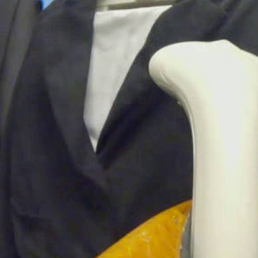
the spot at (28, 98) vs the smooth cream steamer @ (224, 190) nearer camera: smooth cream steamer @ (224, 190)
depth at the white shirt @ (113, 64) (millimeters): 319
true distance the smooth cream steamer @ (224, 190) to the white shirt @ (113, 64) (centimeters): 24
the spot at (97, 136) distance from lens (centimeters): 31
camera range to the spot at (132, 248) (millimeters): 102
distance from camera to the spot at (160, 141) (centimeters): 28
